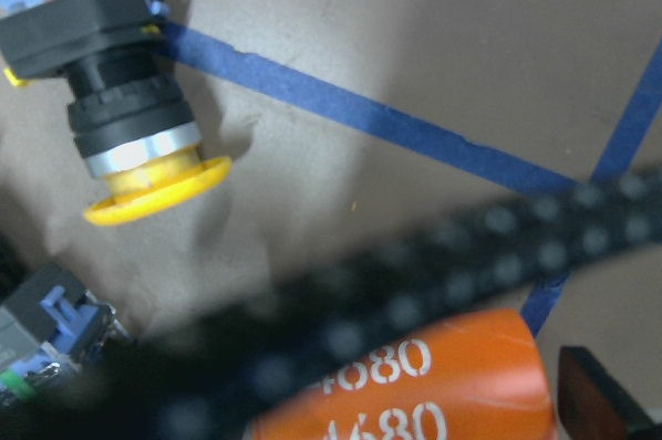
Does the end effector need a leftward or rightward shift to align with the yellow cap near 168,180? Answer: Left, no doubt.
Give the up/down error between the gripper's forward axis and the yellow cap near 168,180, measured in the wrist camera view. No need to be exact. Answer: Looks like 6 cm up.
